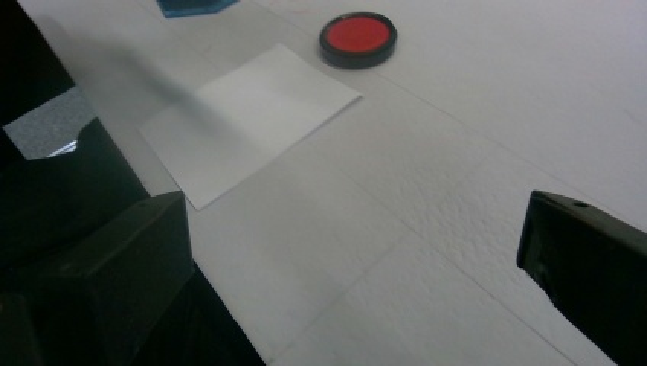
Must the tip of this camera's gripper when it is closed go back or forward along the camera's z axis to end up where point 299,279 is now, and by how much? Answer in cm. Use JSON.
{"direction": "forward", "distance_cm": 7.4}

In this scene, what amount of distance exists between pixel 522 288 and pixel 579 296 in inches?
4.43

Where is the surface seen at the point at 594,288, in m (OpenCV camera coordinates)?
(0.059, 0.023, 0.071)

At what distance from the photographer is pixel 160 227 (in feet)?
0.226

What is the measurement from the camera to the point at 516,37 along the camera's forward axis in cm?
29.3

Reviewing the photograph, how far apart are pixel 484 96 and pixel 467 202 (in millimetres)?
99

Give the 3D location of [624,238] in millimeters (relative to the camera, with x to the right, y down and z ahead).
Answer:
(61, 11, 66)

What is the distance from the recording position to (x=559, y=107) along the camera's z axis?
242 mm

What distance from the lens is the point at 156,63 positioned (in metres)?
0.316

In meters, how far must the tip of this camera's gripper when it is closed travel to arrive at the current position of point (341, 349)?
0.093

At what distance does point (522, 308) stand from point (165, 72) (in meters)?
0.330

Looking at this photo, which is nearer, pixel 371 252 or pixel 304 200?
pixel 371 252

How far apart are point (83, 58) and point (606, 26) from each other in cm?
49.2

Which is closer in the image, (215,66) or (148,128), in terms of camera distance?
(148,128)

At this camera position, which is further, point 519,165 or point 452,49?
point 452,49

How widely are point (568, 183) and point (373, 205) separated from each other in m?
0.123

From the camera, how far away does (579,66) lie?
264 millimetres

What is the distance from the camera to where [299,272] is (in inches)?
7.45

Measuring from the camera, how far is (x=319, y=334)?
0.170 m

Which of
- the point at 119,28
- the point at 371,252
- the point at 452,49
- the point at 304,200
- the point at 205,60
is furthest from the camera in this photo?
the point at 119,28

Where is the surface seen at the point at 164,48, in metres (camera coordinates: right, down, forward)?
(-0.159, -0.135, 0.330)

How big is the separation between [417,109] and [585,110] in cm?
11.9

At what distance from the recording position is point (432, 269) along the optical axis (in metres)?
0.183

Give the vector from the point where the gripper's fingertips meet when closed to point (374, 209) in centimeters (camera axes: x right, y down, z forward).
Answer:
(2.3, 1.1, 9.5)

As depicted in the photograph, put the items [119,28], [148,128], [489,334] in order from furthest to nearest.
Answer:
[119,28]
[148,128]
[489,334]

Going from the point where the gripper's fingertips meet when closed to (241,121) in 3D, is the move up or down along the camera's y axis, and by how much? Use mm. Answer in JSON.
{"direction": "up", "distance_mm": 55}

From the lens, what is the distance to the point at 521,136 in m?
0.230
